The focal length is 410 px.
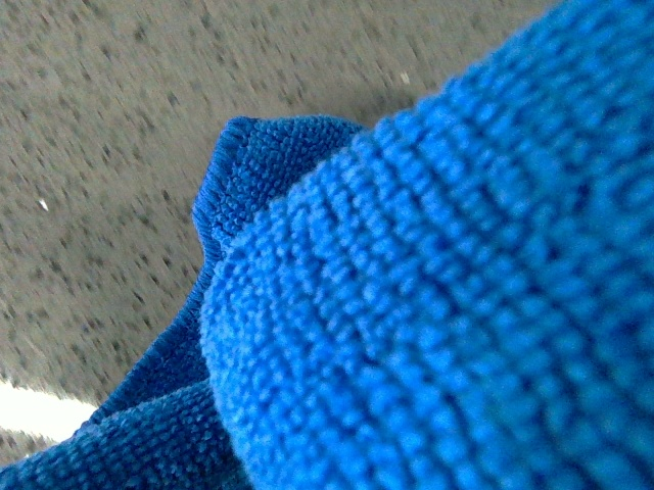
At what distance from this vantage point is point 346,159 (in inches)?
2.06

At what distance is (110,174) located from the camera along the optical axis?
0.356ft

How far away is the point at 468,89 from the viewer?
0.153 ft

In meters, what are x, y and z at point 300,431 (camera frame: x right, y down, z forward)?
(-0.004, 0.026, 0.058)

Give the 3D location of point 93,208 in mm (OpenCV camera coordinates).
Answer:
(-63, -11, 109)

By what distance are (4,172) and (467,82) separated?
12.1cm

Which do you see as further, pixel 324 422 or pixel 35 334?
pixel 35 334

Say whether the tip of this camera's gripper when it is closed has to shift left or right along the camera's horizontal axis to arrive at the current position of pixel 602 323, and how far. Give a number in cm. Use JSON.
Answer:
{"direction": "right", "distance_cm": 1.7}

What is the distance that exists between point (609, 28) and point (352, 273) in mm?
37

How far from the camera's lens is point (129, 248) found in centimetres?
11.0

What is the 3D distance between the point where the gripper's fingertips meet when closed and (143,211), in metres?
0.067

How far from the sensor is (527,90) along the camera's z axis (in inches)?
1.67

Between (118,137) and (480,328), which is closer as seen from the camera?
(480,328)

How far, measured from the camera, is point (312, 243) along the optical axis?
50mm

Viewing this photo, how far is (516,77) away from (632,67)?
1.0 cm

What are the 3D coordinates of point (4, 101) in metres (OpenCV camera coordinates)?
(-0.086, -0.040, 0.108)

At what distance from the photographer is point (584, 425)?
0.035 meters

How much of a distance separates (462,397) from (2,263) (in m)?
0.125

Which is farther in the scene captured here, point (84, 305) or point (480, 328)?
point (84, 305)

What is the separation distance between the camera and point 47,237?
0.110 m

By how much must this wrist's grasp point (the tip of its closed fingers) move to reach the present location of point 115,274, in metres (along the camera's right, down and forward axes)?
(-0.065, -0.016, 0.010)

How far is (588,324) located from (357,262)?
2.3cm

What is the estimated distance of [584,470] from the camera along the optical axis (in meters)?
0.035
